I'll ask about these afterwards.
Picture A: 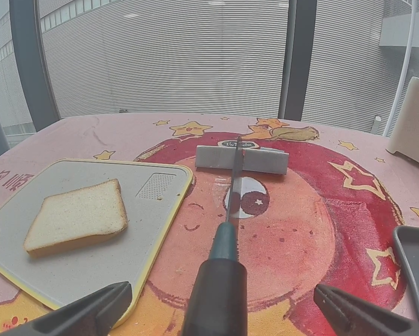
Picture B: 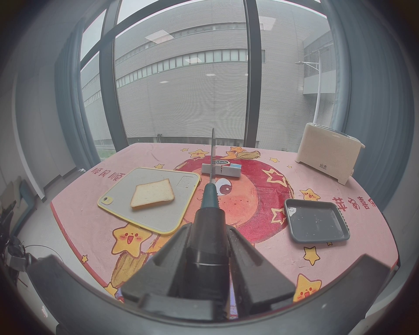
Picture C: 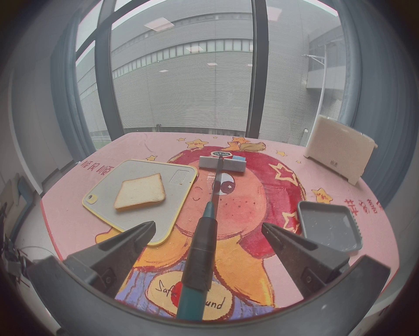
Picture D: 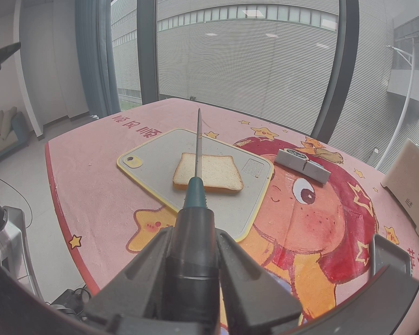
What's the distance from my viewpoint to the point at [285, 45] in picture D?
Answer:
55.9 centimetres
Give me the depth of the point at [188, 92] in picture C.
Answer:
76.7 centimetres
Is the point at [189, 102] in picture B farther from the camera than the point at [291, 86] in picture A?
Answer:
yes
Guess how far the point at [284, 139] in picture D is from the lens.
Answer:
37.7 centimetres
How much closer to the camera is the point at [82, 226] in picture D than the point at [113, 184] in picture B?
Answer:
16.5 centimetres
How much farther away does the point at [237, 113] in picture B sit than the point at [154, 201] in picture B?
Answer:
57.8 centimetres
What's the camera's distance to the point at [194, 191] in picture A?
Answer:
21.2 centimetres
